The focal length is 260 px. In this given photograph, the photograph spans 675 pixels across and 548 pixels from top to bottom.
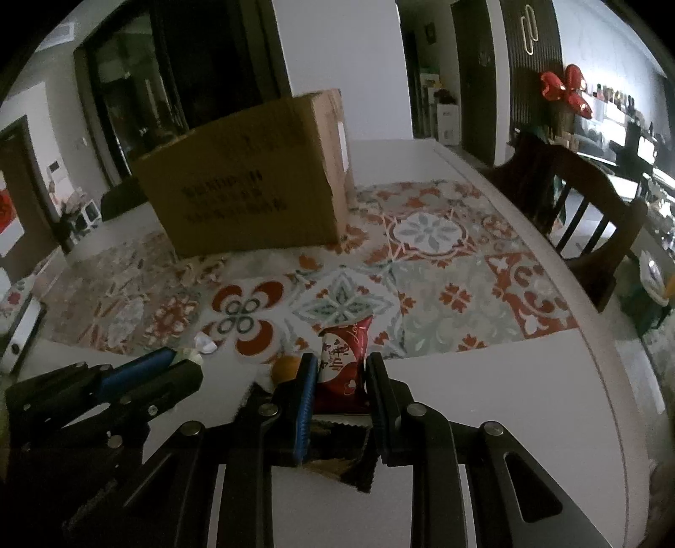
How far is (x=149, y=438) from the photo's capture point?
0.444 ft

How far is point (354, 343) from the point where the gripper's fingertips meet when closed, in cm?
1.7

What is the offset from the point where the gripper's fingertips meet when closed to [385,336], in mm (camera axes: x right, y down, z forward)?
(30, -4, 50)

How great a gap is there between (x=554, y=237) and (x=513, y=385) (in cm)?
41.9

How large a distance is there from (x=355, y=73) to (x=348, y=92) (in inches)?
4.67

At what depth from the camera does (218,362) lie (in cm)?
18.3

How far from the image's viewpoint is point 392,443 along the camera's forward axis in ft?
0.217

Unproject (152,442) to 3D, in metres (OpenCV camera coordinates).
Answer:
(-0.144, 0.116, 0.133)

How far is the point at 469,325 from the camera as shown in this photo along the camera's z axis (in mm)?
172

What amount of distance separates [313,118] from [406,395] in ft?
0.655

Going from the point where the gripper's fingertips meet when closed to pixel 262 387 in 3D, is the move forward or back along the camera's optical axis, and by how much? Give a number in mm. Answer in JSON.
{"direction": "forward", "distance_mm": 30}

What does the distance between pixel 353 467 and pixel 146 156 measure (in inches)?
13.32

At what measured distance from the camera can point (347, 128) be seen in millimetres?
1179

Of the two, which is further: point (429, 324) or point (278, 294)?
point (278, 294)

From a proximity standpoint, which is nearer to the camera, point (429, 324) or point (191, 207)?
point (429, 324)

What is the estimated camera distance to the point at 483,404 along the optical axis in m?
0.131

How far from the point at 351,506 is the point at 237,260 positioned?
26.0 centimetres

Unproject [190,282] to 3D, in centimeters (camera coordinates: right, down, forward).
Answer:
(-17.6, -0.9, 26.6)

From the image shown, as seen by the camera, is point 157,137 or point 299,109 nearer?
point 299,109

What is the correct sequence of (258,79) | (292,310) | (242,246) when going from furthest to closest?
(258,79) → (242,246) → (292,310)

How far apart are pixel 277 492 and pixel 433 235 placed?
0.857 ft

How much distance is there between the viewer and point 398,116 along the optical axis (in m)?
1.121

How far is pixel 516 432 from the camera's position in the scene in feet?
0.367

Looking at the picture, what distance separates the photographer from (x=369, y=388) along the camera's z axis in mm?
95

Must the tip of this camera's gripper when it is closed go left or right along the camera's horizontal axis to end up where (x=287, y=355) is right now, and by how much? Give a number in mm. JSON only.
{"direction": "left", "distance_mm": 36}

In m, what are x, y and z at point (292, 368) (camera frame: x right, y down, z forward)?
(-0.030, 0.049, 0.155)

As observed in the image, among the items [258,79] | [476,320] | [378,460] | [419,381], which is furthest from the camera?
[258,79]
